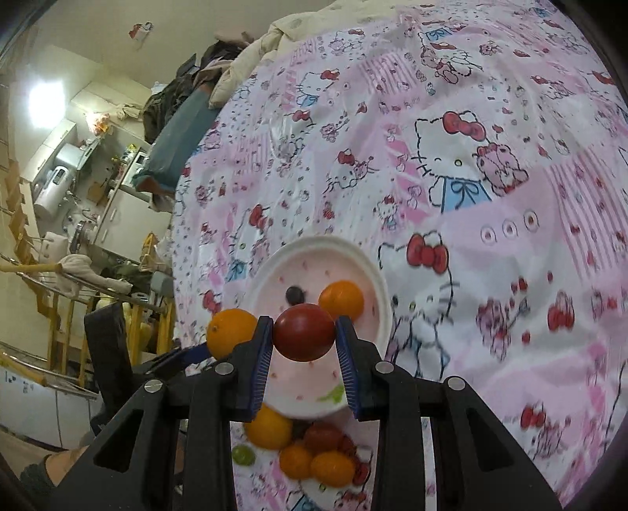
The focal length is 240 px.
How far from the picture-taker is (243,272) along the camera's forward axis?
0.354m

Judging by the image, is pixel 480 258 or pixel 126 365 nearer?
pixel 126 365

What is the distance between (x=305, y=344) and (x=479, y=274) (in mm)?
148

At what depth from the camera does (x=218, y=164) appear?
0.490 meters

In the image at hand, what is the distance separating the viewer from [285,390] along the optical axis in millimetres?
241

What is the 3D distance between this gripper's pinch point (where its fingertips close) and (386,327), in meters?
0.090

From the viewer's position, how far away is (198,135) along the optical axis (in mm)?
576

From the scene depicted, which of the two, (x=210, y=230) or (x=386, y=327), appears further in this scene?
(x=210, y=230)

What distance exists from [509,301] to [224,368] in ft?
0.649

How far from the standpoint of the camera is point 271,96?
477mm

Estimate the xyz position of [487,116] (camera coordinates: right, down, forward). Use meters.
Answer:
(0.198, -0.157, 0.170)

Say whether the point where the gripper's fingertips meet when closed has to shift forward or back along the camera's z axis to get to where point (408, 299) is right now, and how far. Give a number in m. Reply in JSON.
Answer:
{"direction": "forward", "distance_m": 0.067}

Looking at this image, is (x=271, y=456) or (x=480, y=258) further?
(x=271, y=456)

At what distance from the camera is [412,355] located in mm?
177

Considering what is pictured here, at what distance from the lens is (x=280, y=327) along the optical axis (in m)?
0.120

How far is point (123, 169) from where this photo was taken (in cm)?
209.7

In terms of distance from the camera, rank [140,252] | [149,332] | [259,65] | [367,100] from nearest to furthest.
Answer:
[367,100], [259,65], [149,332], [140,252]

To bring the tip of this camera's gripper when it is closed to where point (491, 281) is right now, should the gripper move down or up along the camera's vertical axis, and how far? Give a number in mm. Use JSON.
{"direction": "up", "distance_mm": 21}

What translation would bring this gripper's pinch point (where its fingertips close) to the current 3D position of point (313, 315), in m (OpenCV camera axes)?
(0.003, -0.009, -0.009)

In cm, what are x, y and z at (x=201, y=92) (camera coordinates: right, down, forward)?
(-35.6, -58.5, 63.4)

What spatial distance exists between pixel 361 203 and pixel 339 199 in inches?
1.25

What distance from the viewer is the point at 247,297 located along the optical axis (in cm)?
31.9

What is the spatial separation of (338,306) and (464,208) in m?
0.148

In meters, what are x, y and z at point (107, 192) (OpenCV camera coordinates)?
(-2.302, -0.809, 2.042)

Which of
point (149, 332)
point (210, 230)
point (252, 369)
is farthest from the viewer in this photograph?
point (149, 332)

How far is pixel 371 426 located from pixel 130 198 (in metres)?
2.829

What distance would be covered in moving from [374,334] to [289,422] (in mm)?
131
